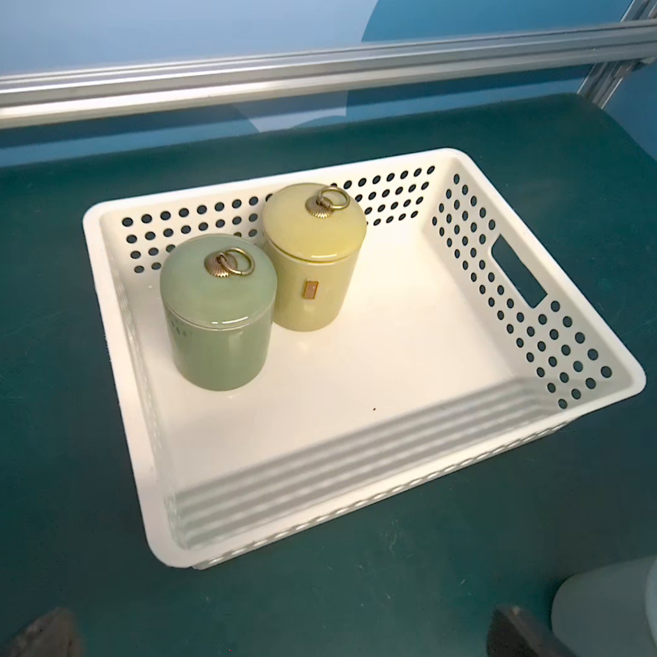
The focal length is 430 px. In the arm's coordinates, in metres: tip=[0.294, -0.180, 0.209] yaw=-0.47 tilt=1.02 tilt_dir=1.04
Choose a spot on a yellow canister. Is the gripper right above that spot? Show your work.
Yellow canister: pixel (312, 214)
Going straight down, the gripper lands at: (251, 644)
Gap right in the image ≈ 0.031 m
Gap up in the image ≈ 0.250 m
Image right, in the arm's axes = (cos(yaw), sin(yaw)) = (cos(-0.47), sin(-0.47)) = (0.892, -0.453)
Image up, in the arm's axes = (-sin(yaw), cos(yaw)) = (0.453, 0.892)
Move = gap right × image right + gap up × image up = 0.031 × (0.892, -0.453) + 0.250 × (0.453, 0.892) = (0.141, 0.209) m
Goal = tip + move = (0.294, -0.180) + (0.141, 0.209) = (0.435, 0.029) m
Distance to move = √(0.141² + 0.209²) = 0.252 m
Lined up (within 0.02 m)? 0.252 ≥ 0.02, so no
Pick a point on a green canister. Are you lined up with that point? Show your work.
Green canister: pixel (218, 275)
Going straight down, the gripper lands at: (251, 644)
Gap right in the image ≈ -0.033 m
Gap up in the image ≈ 0.191 m
Image right, in the arm's axes = (cos(yaw), sin(yaw)) = (cos(-0.47), sin(-0.47)) = (0.892, -0.453)
Image up, in the arm's axes = (-sin(yaw), cos(yaw)) = (0.453, 0.892)
Move = gap right × image right + gap up × image up = -0.033 × (0.892, -0.453) + 0.191 × (0.453, 0.892) = (0.057, 0.185) m
Goal = tip + move = (0.294, -0.180) + (0.057, 0.185) = (0.351, 0.005) m
Distance to move = √(0.057² + 0.185²) = 0.194 m
Lined up (within 0.02 m)? 0.194 ≥ 0.02, so no
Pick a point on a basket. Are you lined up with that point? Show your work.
Basket: pixel (469, 352)
Going straight down, the gripper lands at: (251, 644)
Gap right in the image ≈ 0.184 m
Gap up in the image ≈ 0.207 m
Image right, in the arm's axes = (cos(yaw), sin(yaw)) = (cos(-0.47), sin(-0.47)) = (0.892, -0.453)
Image up, in the arm's axes = (-sin(yaw), cos(yaw)) = (0.453, 0.892)
Move = gap right × image right + gap up × image up = 0.184 × (0.892, -0.453) + 0.207 × (0.453, 0.892) = (0.258, 0.101) m
Goal = tip + move = (0.294, -0.180) + (0.258, 0.101) = (0.552, -0.079) m
Distance to move = √(0.258² + 0.101²) = 0.277 m
Lined up (within 0.02 m)? 0.277 ≥ 0.02, so no
